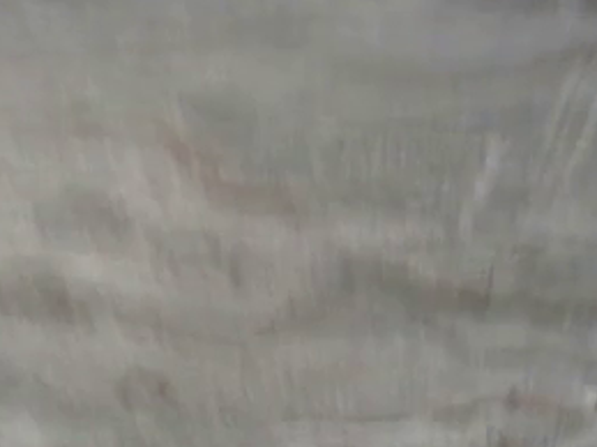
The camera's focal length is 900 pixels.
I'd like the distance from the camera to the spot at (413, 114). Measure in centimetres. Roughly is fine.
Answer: ~36 cm
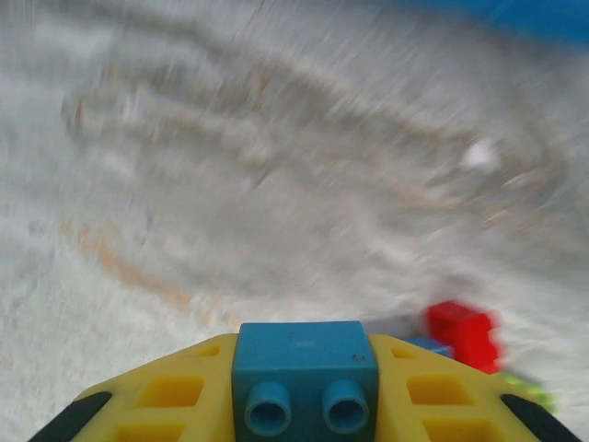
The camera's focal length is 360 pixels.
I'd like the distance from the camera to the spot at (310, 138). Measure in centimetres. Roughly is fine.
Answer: ~19 cm
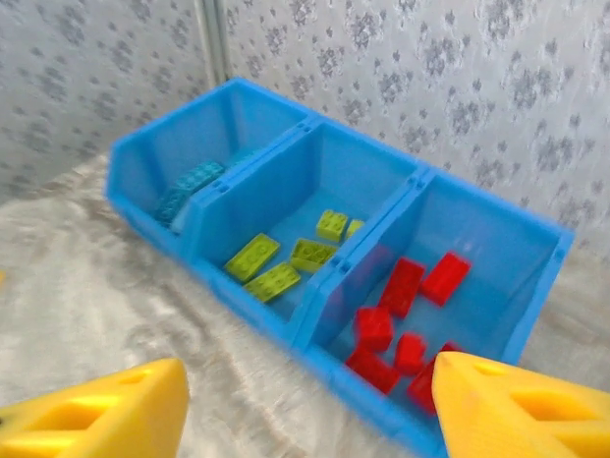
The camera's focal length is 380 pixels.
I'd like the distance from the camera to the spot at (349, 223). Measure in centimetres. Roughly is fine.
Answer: ~51 cm
